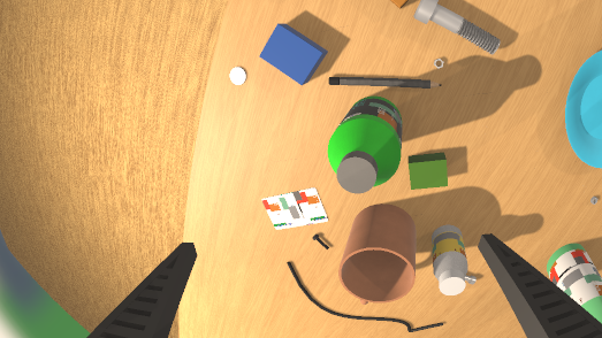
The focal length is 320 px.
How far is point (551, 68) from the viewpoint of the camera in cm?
25.7

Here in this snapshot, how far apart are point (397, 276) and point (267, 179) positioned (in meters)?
0.21

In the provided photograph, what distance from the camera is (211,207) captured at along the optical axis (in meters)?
0.49

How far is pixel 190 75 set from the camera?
119.6 cm

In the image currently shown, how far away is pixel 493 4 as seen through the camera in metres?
0.26

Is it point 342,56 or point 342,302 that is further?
point 342,302

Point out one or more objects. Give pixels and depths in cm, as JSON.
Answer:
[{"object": "mug", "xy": [376, 266], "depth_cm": 40.2}, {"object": "bolt", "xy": [455, 23], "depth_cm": 25.8}, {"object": "pencil", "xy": [382, 82], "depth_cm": 32.2}, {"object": "block", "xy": [427, 170], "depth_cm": 33.2}, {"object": "bottle", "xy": [366, 145], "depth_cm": 24.1}]

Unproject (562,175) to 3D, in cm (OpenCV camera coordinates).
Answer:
(32.4, 1.0, 29.7)

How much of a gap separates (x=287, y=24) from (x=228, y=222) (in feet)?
1.02

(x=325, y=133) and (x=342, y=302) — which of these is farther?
(x=342, y=302)

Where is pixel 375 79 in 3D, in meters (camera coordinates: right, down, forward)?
(0.080, -0.096, 0.324)

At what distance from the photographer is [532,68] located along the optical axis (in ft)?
0.87

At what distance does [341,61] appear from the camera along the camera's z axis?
335mm

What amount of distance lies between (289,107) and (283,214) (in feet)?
0.51

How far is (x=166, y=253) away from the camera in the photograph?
174.4 centimetres

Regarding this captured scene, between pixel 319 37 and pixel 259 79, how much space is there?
0.09m

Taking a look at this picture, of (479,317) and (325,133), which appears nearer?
(325,133)

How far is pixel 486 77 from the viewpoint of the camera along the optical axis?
0.951 ft
